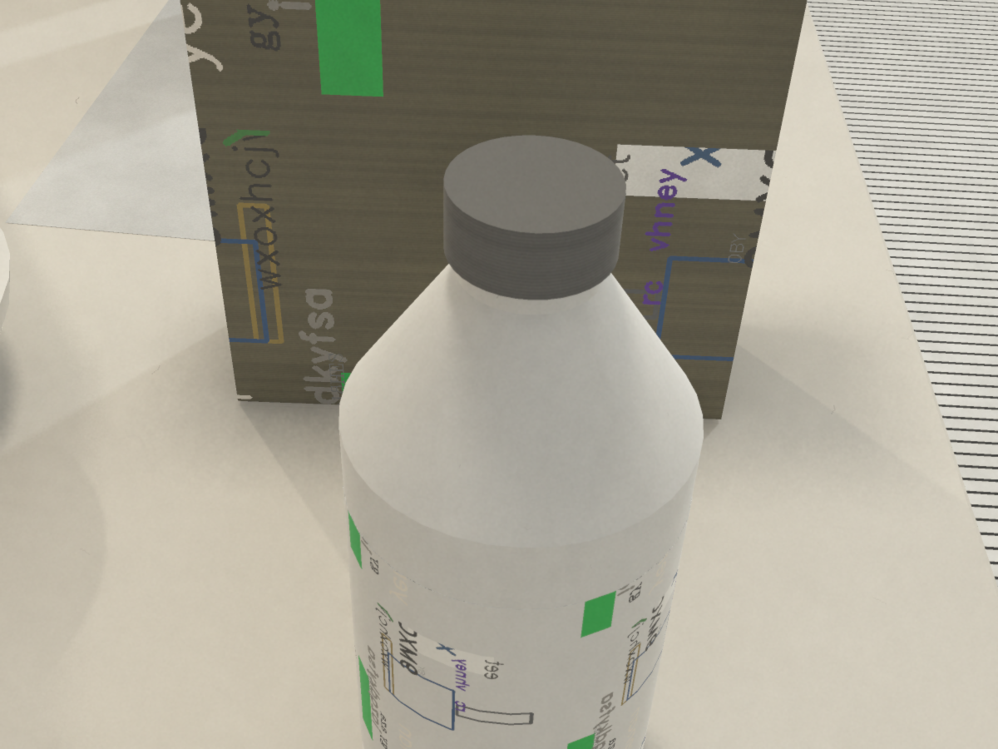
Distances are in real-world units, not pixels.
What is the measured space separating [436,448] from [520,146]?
0.054 m

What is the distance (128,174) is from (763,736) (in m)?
0.342

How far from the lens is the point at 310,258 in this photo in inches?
14.40

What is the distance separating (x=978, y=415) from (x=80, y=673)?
1.359 m

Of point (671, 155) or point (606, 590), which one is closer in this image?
point (606, 590)

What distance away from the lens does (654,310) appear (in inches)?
14.79

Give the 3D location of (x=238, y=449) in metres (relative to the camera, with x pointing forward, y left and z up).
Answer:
(0.388, 0.083, -0.024)

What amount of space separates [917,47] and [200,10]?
2178 mm

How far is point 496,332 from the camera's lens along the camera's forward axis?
20.4 centimetres

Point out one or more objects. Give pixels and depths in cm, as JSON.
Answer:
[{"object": "bottle", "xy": [517, 473], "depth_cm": 20.6}]

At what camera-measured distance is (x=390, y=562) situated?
22.5 cm

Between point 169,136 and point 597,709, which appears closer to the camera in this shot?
point 597,709

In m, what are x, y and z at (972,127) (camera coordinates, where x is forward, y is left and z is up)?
(2.033, -0.786, 0.409)

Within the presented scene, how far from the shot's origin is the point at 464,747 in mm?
250

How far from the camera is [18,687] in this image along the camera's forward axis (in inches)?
12.56

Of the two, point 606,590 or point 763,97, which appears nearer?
point 606,590

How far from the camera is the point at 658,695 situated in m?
0.324

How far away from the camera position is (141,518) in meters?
0.365
